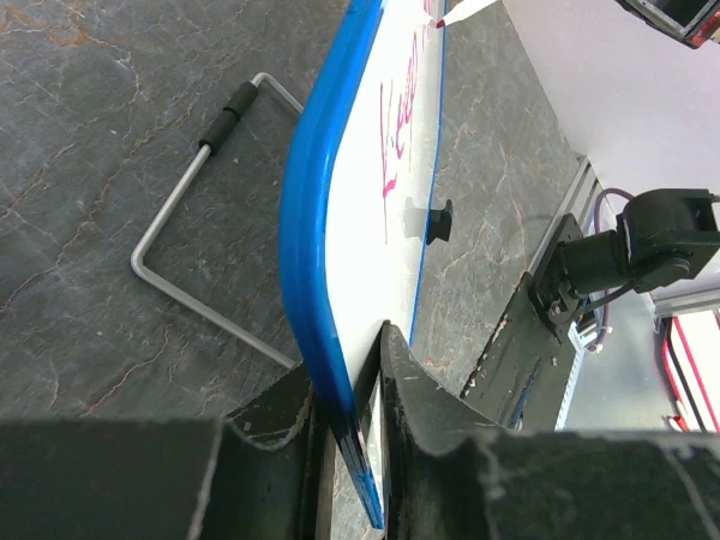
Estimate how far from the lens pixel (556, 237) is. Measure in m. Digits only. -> 0.550
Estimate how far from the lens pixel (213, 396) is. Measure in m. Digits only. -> 0.212
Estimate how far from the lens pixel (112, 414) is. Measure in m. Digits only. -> 0.182
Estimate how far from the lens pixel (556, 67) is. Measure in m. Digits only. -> 0.691
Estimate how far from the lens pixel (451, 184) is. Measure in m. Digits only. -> 0.421
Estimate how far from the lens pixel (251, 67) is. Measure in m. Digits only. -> 0.284
